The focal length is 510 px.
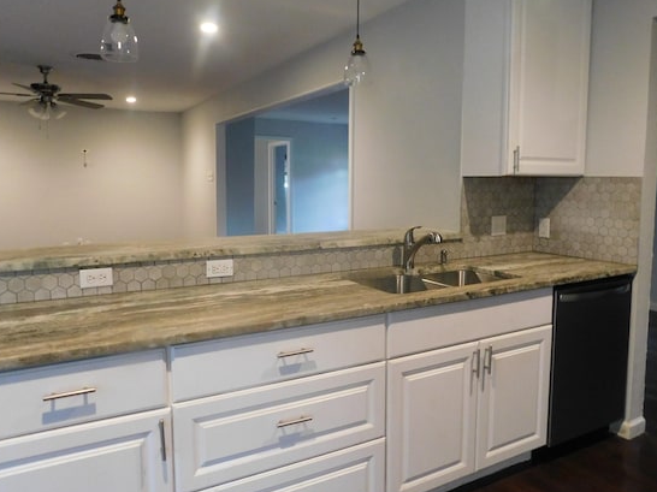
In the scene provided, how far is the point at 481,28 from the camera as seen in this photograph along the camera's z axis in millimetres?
2471

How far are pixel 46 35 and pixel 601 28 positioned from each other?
358 centimetres

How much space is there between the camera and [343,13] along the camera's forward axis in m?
3.12

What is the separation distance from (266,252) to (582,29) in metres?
1.97

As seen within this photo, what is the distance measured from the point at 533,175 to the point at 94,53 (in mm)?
3538

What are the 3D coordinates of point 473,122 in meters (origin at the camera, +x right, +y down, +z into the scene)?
(0.74, -0.63, 2.56)

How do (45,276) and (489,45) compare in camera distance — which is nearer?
(45,276)

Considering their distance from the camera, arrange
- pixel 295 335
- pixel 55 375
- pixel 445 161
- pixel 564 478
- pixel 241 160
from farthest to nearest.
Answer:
pixel 241 160 → pixel 445 161 → pixel 564 478 → pixel 295 335 → pixel 55 375

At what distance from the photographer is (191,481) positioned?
1516 mm

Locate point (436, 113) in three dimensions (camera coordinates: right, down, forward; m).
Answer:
(0.60, -0.74, 2.81)

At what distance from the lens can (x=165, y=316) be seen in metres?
1.60

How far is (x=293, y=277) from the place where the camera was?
2247 millimetres

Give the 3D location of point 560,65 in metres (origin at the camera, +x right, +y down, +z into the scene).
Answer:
(1.15, -0.90, 2.50)

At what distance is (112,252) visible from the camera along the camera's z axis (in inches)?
77.4

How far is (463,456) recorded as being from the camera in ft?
6.74

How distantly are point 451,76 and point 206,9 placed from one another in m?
1.51

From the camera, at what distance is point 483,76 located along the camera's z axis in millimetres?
2491

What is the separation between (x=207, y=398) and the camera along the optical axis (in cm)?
151

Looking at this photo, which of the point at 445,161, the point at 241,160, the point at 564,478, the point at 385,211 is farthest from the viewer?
the point at 241,160

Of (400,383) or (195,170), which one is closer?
(400,383)

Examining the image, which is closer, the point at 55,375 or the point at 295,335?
the point at 55,375

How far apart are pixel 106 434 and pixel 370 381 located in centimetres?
85

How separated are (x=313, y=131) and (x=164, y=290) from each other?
6.56 m
